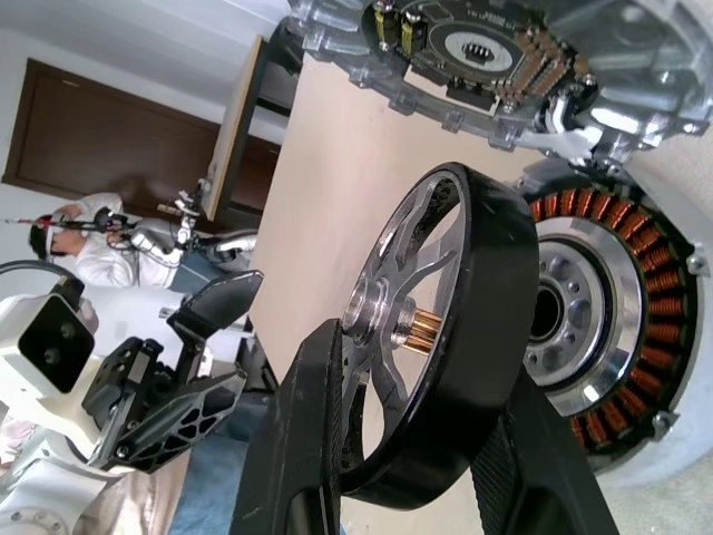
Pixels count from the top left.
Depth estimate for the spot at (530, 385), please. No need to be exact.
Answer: 7 centimeters
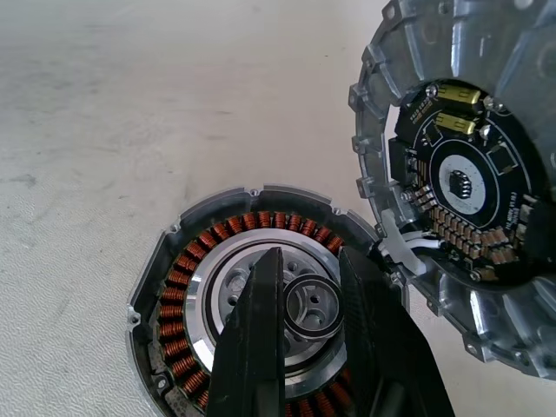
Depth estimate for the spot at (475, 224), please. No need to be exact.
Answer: 8 centimeters
